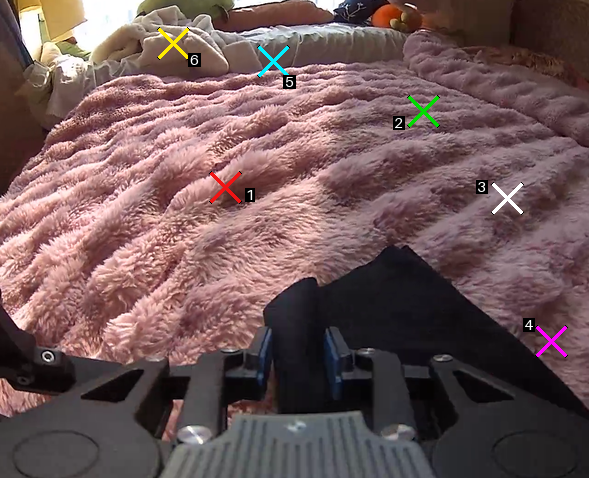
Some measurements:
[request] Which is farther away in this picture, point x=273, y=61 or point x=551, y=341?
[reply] Point x=273, y=61.
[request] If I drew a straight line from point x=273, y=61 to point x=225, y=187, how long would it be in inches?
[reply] 30.9 inches.
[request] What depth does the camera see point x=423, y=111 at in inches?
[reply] 19.5 inches.
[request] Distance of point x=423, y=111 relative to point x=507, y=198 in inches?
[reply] 11.1 inches.
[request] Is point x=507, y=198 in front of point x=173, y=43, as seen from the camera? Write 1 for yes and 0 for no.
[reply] 1
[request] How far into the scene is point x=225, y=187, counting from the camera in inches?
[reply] 12.5 inches.
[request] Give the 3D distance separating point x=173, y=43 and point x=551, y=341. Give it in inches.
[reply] 39.3 inches.
